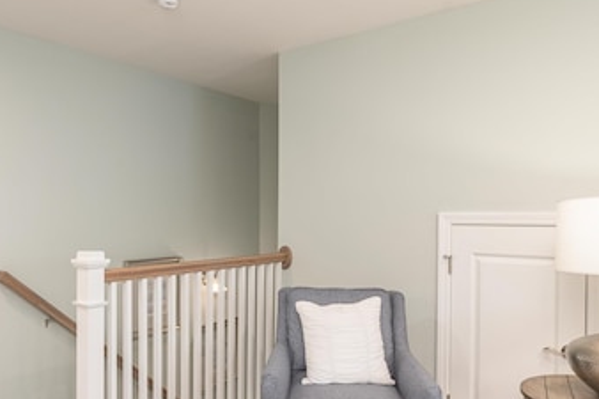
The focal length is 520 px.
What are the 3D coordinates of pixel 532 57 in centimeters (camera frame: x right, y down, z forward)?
(110, -68, 283)

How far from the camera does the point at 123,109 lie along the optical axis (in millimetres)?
3740

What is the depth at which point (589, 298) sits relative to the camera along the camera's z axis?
2654mm

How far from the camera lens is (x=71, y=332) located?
127 inches

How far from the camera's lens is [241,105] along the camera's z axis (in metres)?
5.02

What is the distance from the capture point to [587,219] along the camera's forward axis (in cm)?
203

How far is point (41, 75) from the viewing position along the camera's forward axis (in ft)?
10.3

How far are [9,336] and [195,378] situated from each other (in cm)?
121

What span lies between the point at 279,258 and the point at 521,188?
1399 mm

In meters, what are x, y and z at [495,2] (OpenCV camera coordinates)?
(0.95, -0.99, 2.92)

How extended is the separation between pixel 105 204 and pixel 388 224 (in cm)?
193

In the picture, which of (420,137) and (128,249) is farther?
(128,249)

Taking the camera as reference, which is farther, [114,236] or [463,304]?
[114,236]

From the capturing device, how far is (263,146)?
5296 millimetres

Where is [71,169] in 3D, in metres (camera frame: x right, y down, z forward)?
(-1.54, -0.20, 3.33)

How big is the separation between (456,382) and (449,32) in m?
1.87

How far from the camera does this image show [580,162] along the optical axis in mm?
2710

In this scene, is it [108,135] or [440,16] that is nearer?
[440,16]

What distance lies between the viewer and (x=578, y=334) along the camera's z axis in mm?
2657

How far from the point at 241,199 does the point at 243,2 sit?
2.45m

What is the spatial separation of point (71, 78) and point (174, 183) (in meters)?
1.21
